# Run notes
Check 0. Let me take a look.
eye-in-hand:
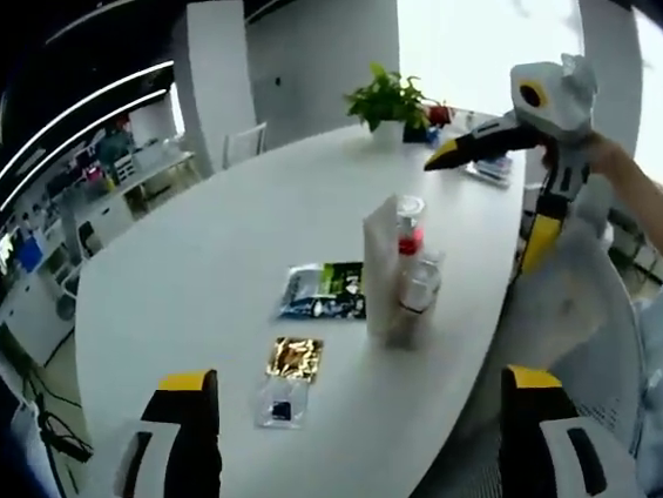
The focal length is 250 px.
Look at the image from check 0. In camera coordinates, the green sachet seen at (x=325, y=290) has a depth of 37 centimetres.
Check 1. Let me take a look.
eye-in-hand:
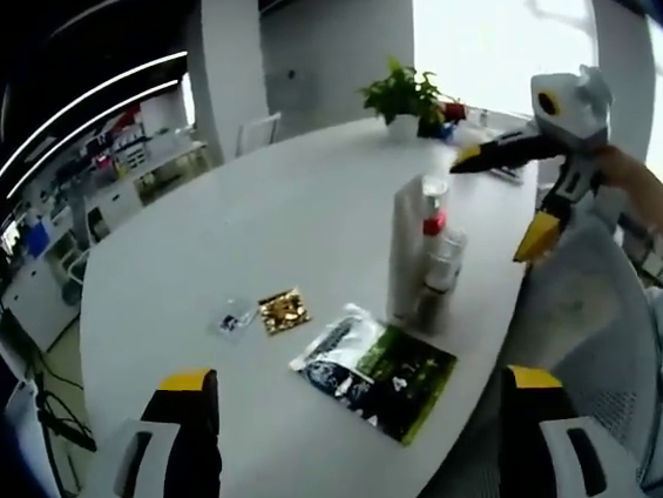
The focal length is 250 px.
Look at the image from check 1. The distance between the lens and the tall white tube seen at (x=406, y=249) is 20 centimetres.
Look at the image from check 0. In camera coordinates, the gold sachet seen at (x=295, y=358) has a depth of 29 centimetres.
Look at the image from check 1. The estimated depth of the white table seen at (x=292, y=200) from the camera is 60 centimetres.
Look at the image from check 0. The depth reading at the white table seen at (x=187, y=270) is 47 centimetres.
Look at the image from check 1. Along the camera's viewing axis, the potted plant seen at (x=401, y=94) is 85 centimetres out.
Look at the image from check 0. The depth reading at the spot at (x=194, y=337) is 33 centimetres.
